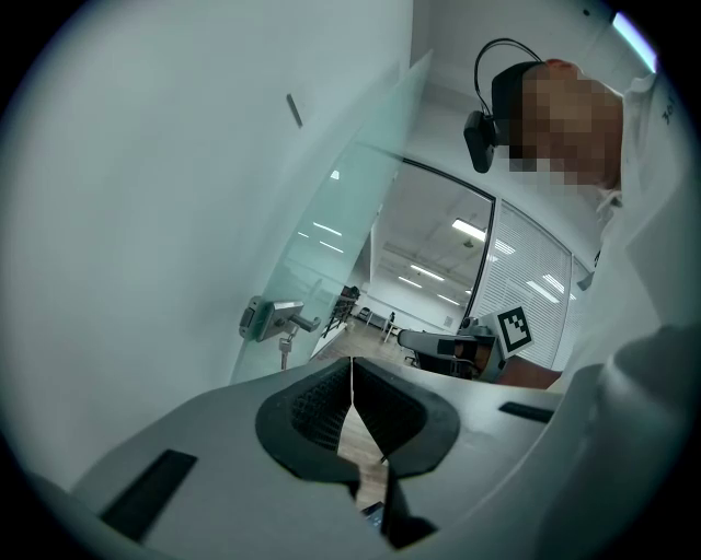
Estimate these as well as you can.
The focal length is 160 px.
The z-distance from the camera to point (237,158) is 22.1 cm.
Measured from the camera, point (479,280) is 100.1 cm away.
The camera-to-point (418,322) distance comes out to 438.6 cm.
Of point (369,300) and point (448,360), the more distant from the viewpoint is point (369,300).
